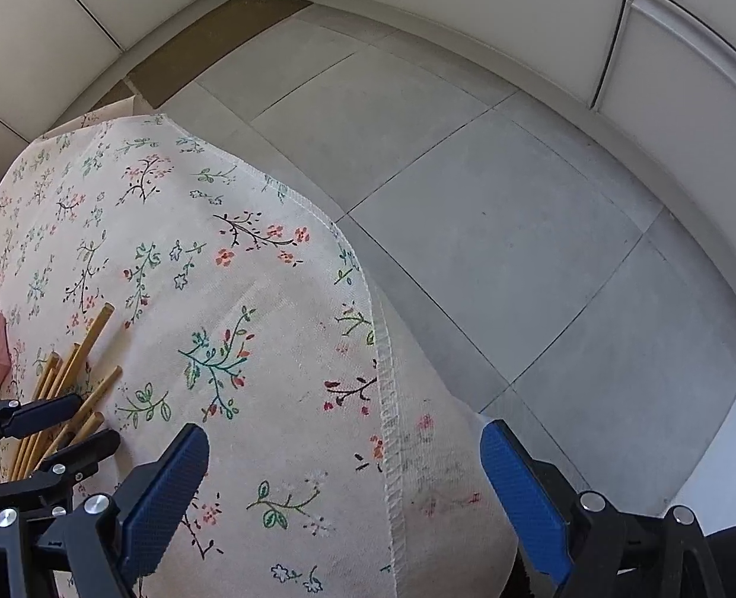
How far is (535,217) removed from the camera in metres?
0.434

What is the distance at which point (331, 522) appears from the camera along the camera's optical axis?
13.1 centimetres

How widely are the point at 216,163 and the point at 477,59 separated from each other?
51.7 cm

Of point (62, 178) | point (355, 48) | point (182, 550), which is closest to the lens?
point (182, 550)

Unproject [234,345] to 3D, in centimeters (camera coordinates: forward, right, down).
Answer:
(16.3, -6.3, 2.1)

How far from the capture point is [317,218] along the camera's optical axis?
189 millimetres

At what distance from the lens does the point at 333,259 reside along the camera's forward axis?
0.577 ft

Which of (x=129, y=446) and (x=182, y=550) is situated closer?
(x=182, y=550)

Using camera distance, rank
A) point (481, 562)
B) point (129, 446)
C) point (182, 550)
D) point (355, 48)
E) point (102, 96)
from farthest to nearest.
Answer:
point (102, 96) → point (355, 48) → point (129, 446) → point (182, 550) → point (481, 562)

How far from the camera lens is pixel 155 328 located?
0.176m

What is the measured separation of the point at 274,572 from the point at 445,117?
580 millimetres

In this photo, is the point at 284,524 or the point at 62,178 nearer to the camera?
the point at 284,524

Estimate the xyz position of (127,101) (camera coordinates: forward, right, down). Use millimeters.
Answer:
(399, -350, -307)

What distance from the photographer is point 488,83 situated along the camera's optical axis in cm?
52.1

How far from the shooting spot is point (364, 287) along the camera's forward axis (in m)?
0.168

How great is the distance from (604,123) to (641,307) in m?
0.254

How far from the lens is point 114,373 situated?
173mm

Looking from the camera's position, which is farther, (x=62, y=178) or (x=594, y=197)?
(x=594, y=197)

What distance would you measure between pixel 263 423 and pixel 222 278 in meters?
0.076

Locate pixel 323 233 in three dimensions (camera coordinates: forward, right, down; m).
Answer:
(0.184, -0.022, -0.034)

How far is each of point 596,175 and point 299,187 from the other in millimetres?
439

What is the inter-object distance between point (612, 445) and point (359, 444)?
368mm

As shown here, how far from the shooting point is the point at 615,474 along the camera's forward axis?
321mm
